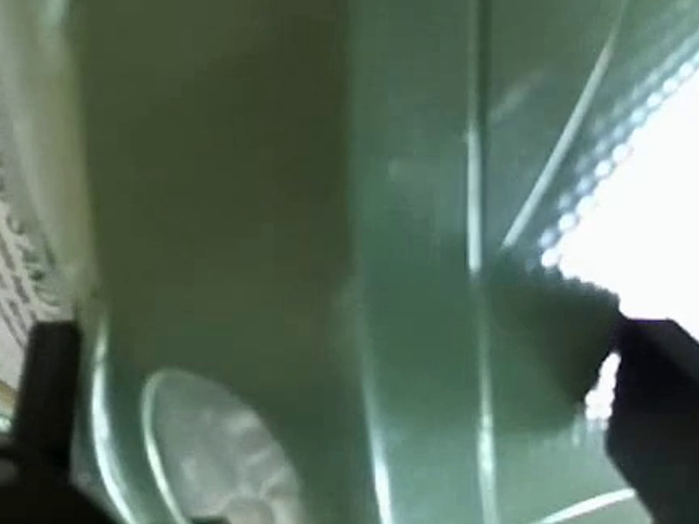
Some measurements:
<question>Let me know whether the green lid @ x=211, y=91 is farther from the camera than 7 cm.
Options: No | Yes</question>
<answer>Yes</answer>
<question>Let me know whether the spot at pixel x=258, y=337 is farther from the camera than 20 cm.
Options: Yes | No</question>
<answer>No</answer>
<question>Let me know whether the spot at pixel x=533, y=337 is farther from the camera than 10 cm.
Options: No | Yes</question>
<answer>Yes</answer>
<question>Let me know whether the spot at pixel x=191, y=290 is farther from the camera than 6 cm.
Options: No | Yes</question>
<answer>Yes</answer>
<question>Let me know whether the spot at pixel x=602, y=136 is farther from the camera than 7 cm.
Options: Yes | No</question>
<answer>Yes</answer>
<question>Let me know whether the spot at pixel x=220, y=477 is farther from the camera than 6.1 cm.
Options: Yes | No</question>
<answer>Yes</answer>
